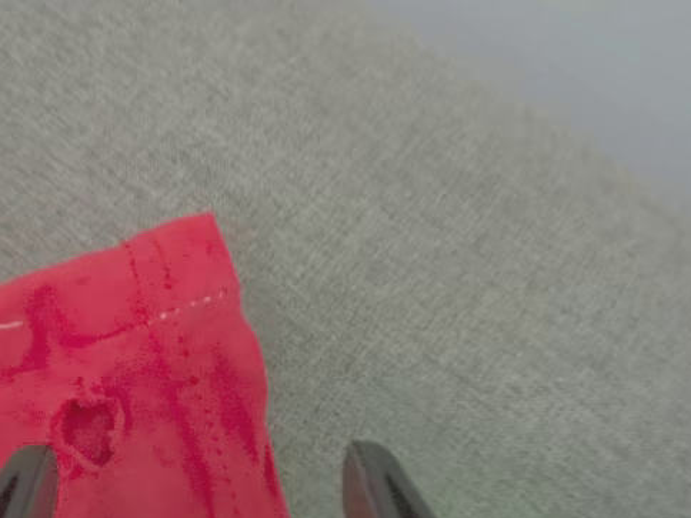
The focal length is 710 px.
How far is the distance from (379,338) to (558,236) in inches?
2.19

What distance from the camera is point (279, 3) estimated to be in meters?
0.201

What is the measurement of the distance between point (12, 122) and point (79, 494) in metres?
0.092

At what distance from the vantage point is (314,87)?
19.2 centimetres

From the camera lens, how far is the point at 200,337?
150mm

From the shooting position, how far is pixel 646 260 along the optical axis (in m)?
0.198

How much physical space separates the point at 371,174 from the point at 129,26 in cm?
7.4

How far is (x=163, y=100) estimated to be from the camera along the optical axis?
17.8 centimetres

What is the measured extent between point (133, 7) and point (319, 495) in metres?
0.134

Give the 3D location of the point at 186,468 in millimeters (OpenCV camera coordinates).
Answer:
(-32, 43, 138)

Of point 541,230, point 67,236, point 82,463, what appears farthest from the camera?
point 541,230

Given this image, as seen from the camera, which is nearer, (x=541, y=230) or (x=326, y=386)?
(x=326, y=386)

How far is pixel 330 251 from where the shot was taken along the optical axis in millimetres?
173

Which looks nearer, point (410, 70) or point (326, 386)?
point (326, 386)

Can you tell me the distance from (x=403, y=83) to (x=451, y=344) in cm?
7.2

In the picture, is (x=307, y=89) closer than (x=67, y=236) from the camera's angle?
No

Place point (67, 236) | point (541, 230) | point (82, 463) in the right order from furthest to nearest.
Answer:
point (541, 230)
point (67, 236)
point (82, 463)

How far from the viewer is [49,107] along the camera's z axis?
0.168 meters

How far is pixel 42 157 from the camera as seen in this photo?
16.2cm

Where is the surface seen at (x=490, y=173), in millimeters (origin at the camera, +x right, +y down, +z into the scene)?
(35, -21, 194)

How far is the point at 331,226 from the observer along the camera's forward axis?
17.6cm

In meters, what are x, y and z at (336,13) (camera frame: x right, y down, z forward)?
(-0.004, -0.065, 0.202)

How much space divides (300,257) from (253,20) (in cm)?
7.0
